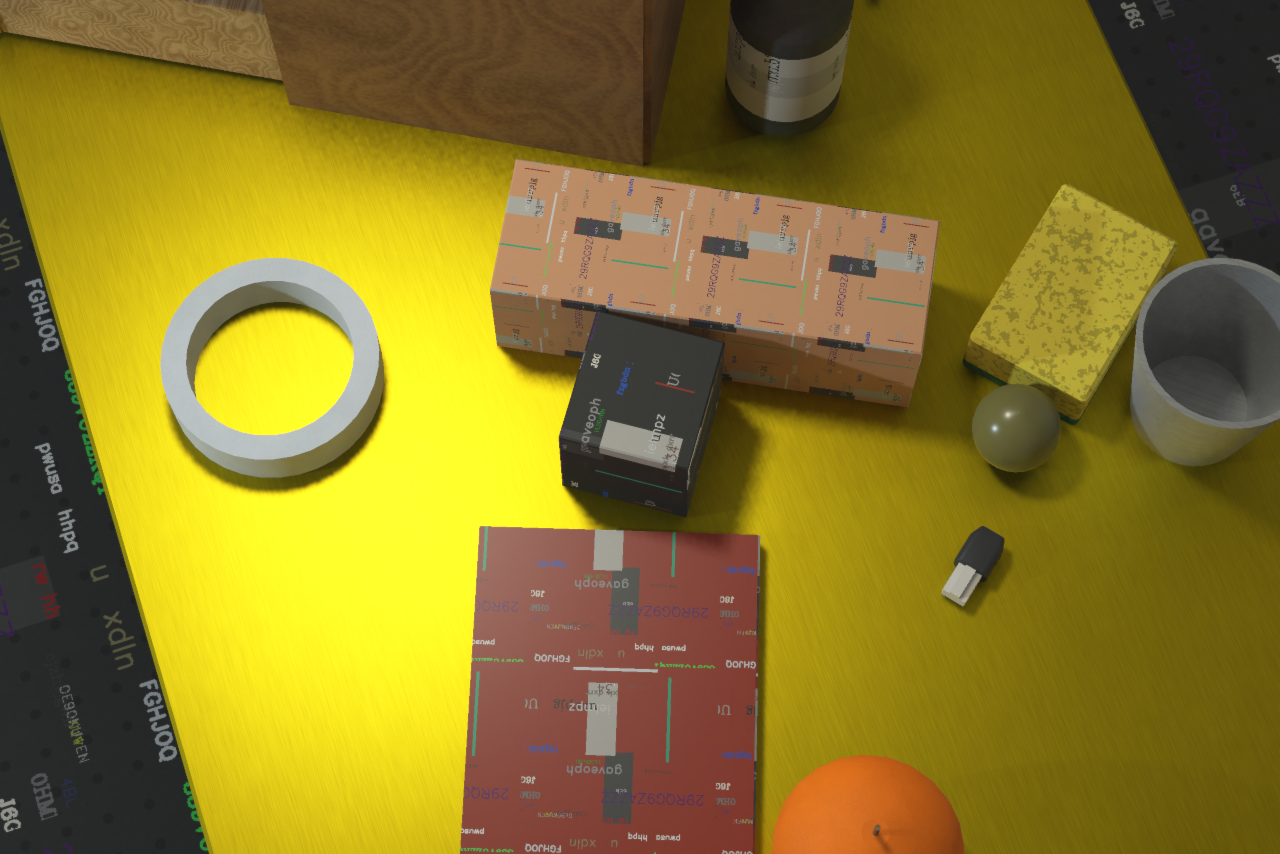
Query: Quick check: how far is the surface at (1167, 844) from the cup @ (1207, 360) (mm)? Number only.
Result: 227
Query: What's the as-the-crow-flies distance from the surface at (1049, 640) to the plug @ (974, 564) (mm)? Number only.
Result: 48
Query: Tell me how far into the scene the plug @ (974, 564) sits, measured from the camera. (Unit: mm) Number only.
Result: 1122
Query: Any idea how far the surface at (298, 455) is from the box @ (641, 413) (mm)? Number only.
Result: 159
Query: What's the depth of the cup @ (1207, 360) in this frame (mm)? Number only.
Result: 1166
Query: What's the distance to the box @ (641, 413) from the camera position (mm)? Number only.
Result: 1092
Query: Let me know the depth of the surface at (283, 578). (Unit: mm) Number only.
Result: 1132
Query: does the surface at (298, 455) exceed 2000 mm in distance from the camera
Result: no
